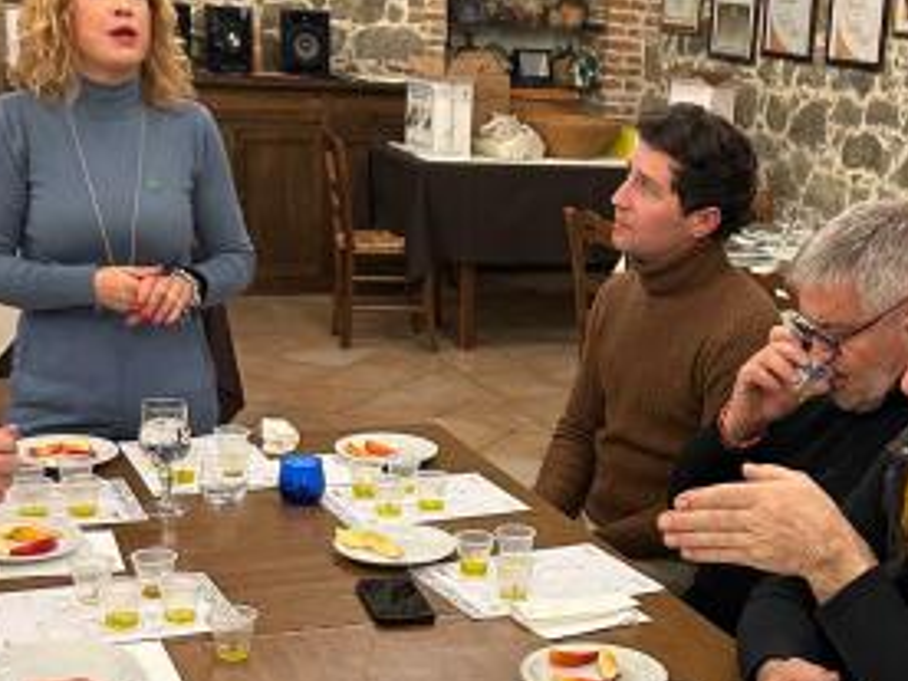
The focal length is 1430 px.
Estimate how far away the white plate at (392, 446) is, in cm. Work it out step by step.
Opposite edges: (334, 444), (438, 450)
Real size: about 20.0 cm
Apparent size = sqrt((438 - 334)^2 + (450 - 444)^2) = 104 px
Depth = focal length * real size / apparent size = 1430 * 20.0 / 104 = 275.0 cm
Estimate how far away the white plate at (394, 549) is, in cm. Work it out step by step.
Opposite edges: (331, 546), (457, 546)
Real size: about 19.7 cm
Apparent size = 457 - 331 = 126 px
Depth = focal length * real size / apparent size = 1430 * 19.7 / 126 = 223.6 cm
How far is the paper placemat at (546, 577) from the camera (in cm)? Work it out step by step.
Opposite edges: (418, 573), (661, 588)
Real size: about 37.4 cm
Apparent size = sqrt((661 - 418)^2 + (588 - 573)^2) = 243 px
Depth = focal length * real size / apparent size = 1430 * 37.4 / 243 = 220.1 cm
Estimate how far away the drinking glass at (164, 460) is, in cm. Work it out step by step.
Opposite edges: (164, 398), (164, 514)
Real size: about 18.7 cm
Apparent size = 514 - 398 = 116 px
Depth = focal length * real size / apparent size = 1430 * 18.7 / 116 = 230.5 cm
